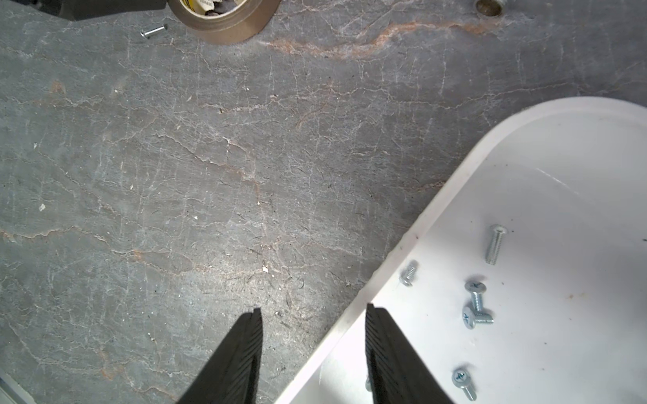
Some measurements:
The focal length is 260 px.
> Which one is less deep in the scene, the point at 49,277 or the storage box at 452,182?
the storage box at 452,182
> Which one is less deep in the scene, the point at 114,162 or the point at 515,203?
the point at 515,203
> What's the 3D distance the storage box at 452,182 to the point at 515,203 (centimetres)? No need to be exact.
roughly 8 cm
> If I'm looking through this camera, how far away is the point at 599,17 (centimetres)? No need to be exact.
roughly 17 cm
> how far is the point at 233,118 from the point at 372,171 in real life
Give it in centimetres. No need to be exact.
roughly 12 cm
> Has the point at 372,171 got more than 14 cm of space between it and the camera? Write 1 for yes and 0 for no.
1
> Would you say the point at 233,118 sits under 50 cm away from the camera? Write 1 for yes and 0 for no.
1
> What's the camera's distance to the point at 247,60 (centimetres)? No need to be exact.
roughly 21 cm
